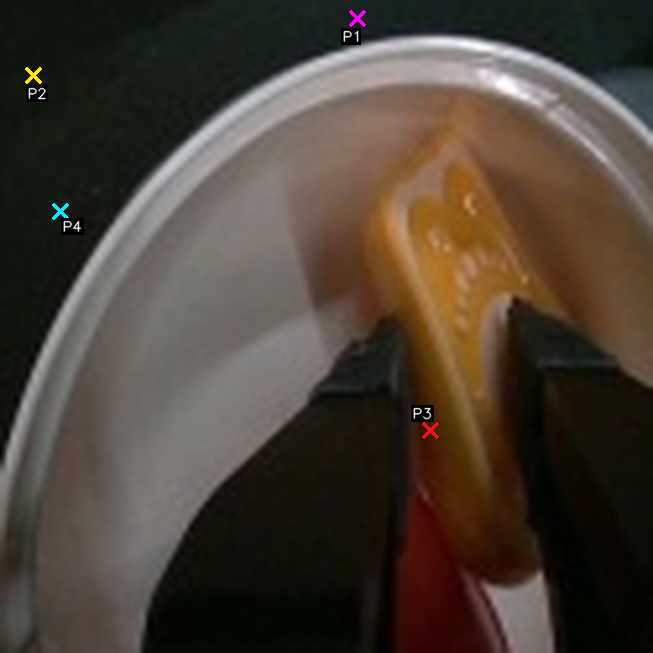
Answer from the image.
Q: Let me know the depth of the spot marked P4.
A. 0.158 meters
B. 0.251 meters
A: A.
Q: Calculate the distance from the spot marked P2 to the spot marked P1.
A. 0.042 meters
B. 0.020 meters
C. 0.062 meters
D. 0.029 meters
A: C.
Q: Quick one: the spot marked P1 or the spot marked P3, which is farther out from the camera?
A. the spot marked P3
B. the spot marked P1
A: B.
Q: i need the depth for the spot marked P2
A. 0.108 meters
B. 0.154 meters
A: B.
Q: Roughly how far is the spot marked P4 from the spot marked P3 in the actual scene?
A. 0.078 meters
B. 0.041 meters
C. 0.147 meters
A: A.
